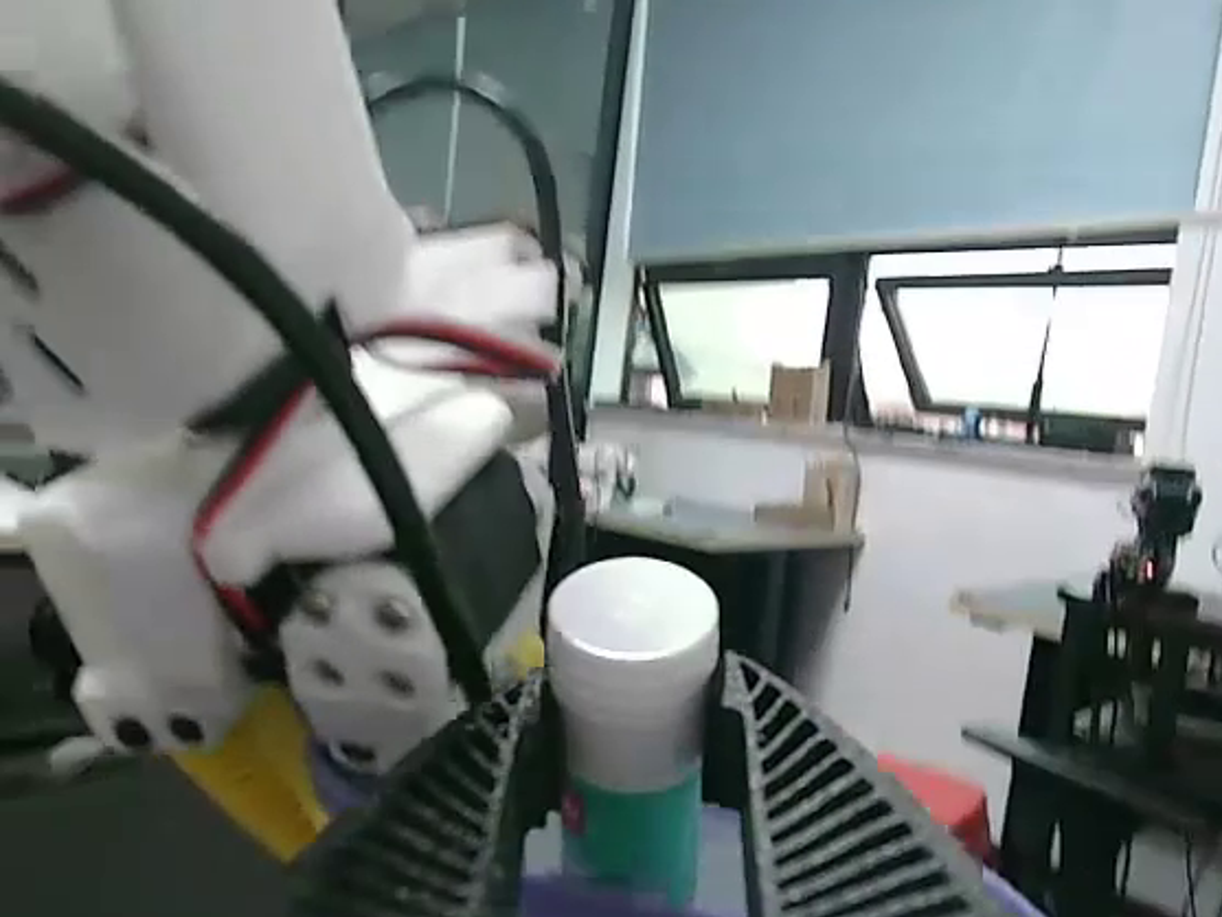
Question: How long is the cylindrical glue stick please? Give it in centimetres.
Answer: 4.4 centimetres

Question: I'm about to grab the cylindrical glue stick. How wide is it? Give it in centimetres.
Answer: 1.8 centimetres

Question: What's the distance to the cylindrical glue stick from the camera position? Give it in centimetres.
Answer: 12.4 centimetres

